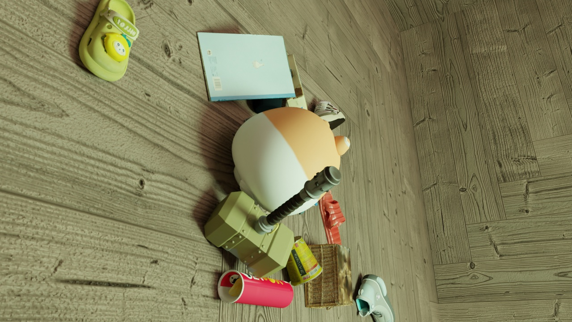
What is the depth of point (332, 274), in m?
1.202
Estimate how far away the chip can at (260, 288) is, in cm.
97.0
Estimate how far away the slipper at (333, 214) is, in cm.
145.8
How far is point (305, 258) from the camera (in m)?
1.102
